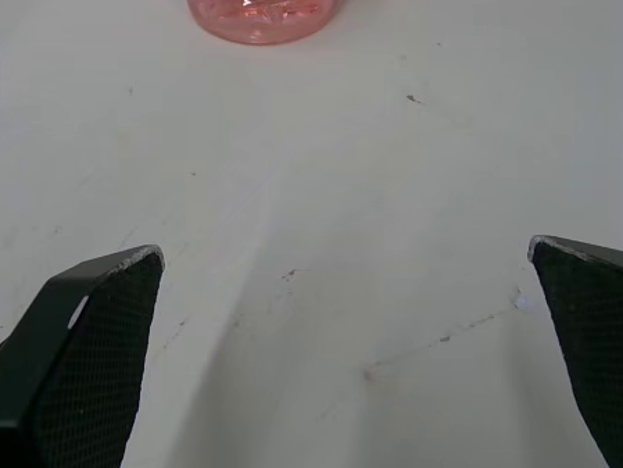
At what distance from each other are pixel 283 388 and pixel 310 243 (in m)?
0.041

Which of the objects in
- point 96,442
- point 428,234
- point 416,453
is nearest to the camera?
point 96,442

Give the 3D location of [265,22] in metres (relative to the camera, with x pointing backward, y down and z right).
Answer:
(-0.198, -0.077, -0.017)

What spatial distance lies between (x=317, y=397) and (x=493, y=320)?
50mm

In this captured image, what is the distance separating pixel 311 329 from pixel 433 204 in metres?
0.053

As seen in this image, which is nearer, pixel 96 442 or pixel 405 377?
pixel 96 442

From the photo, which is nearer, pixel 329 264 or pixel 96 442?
pixel 96 442

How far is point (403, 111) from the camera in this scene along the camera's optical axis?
185mm

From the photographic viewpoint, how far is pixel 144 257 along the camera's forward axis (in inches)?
3.61

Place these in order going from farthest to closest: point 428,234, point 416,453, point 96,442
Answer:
point 428,234 > point 416,453 > point 96,442

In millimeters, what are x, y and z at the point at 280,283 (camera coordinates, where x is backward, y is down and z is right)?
(-147, 13, -8)

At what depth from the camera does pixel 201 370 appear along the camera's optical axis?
134mm

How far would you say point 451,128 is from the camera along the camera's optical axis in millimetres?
180

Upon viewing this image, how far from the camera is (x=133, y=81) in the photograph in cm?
19.3

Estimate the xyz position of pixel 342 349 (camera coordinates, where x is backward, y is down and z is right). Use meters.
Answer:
(-0.138, 0.029, 0.008)

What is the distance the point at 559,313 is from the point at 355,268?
0.208 ft

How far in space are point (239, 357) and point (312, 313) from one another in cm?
2.2

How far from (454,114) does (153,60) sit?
4.37 inches

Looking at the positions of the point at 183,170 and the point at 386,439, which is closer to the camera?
the point at 386,439

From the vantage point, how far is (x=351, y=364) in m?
0.136

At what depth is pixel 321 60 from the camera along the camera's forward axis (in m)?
0.202

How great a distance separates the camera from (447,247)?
0.154 meters

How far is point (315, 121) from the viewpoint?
18.2cm
